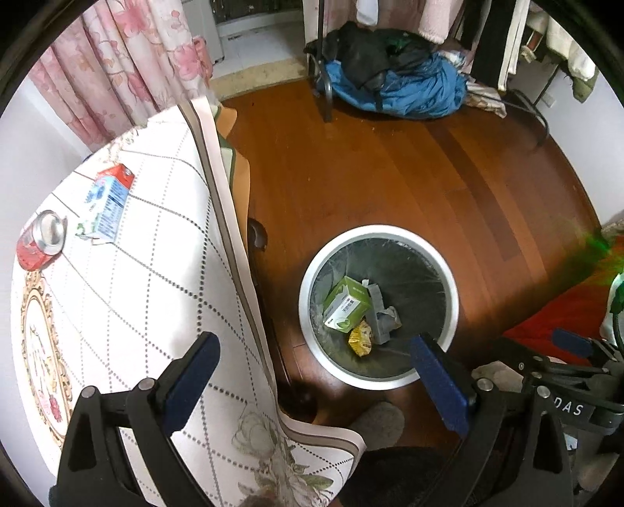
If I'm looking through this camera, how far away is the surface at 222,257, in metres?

0.217 metres

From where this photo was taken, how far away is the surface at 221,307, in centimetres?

18.3 centimetres

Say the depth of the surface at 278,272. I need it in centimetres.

61.8 centimetres

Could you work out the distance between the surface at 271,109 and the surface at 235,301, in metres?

0.897 metres

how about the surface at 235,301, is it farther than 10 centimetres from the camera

yep

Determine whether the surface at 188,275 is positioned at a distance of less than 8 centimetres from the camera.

nope

